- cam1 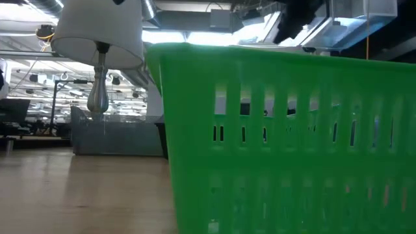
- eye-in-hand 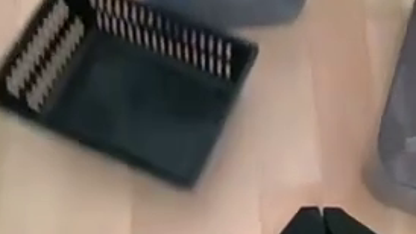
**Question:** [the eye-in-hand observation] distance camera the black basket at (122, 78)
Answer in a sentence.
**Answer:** By my estimate, the black basket at (122, 78) is 399 millimeters from the camera.

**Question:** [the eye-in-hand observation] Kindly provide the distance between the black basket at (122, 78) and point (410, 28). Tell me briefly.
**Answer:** The black basket at (122, 78) and point (410, 28) are 236 millimeters apart.

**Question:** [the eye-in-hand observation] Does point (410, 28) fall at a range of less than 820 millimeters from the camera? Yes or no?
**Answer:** yes

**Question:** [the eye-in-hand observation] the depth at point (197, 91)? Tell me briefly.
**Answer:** In camera coordinates, point (197, 91) has a depth of 389 millimeters.

